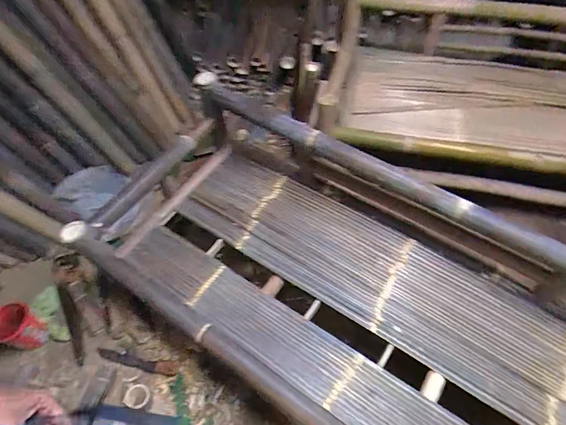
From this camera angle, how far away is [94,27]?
1.48 meters

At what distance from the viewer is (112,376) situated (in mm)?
1302

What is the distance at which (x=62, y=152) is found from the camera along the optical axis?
164.0 cm

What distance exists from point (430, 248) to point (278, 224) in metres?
0.51

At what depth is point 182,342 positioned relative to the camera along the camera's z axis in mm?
1331

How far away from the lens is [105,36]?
5.014ft

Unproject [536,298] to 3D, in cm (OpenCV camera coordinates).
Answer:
(76.9, 26.0, 103.2)

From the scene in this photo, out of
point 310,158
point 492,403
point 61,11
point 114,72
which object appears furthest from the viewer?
point 114,72

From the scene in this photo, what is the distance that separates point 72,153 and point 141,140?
30.2cm

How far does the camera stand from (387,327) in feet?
3.30

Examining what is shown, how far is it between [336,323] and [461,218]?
492mm

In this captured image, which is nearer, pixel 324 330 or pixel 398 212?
pixel 324 330

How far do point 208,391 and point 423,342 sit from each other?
0.77m

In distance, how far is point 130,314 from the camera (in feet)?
4.59

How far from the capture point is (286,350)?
1004 millimetres

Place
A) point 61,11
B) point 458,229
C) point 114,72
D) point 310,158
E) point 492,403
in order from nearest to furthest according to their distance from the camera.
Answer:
point 492,403, point 458,229, point 310,158, point 61,11, point 114,72

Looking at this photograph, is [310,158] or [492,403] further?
[310,158]

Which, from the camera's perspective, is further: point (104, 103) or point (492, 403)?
point (104, 103)

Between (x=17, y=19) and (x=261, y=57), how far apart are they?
107.8 centimetres

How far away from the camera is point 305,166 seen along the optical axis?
1275 millimetres

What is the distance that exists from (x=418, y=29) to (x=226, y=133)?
130.7 cm

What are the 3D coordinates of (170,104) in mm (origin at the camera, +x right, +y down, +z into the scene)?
(-607, -582, 1962)

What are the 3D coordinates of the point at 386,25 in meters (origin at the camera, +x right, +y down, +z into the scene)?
(0.558, -1.004, 1.916)
